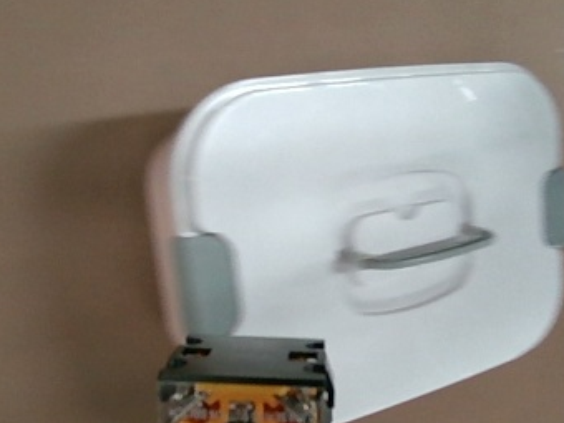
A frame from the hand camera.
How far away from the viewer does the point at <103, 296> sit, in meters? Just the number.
0.506
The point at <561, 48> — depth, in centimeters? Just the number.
73.1
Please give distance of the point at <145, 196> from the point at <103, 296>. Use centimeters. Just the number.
8.6
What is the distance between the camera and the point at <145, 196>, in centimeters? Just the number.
51.7
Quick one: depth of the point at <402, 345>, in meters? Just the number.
0.458
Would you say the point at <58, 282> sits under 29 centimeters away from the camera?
No.
